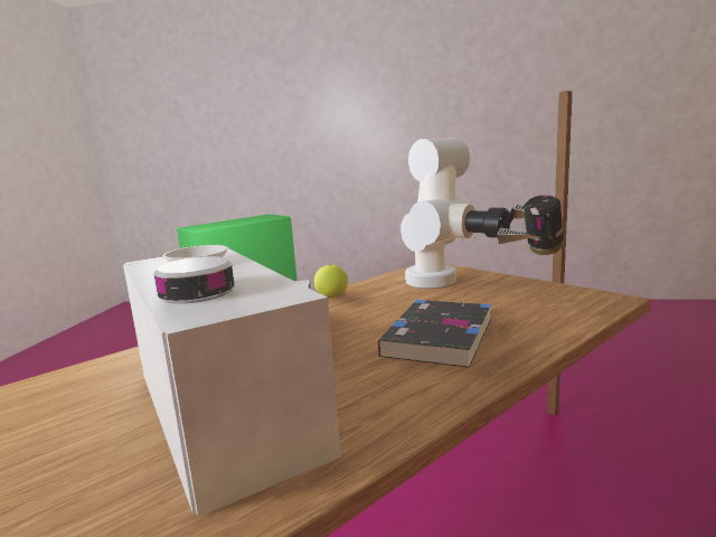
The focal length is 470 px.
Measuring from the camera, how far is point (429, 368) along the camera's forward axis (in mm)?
755

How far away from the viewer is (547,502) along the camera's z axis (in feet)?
5.409

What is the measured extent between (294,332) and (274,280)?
0.117 m

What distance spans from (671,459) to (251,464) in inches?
76.77

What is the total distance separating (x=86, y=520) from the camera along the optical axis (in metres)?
0.476

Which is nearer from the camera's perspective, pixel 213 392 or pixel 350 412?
pixel 213 392

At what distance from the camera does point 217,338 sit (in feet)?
1.475

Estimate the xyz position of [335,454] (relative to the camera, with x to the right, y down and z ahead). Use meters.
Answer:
(-0.026, 0.214, 0.545)

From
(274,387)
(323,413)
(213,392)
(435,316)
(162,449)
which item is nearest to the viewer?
(213,392)

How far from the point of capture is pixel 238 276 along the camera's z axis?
0.616 meters

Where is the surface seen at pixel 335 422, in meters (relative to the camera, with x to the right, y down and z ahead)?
(-0.026, 0.174, 0.537)

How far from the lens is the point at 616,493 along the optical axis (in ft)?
5.475

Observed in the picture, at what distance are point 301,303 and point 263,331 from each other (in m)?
0.048

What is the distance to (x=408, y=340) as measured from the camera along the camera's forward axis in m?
0.791

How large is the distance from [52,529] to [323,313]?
1.115ft

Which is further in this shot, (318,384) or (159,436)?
(159,436)

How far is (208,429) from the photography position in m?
0.461
